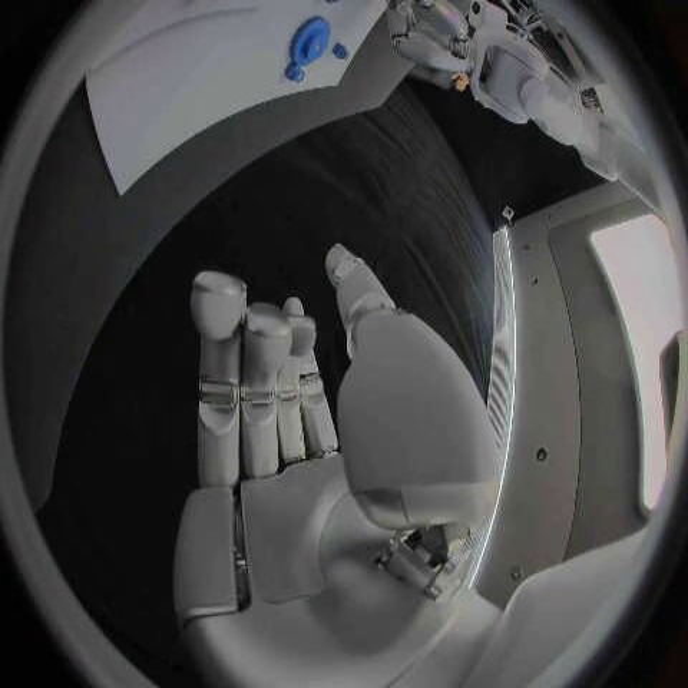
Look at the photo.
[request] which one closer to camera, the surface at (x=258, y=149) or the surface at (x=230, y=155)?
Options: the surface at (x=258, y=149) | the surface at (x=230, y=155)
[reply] the surface at (x=230, y=155)
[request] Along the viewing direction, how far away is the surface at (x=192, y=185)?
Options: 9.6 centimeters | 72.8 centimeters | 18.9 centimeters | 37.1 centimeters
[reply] 18.9 centimeters
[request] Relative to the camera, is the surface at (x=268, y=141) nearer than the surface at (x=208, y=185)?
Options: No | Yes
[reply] No
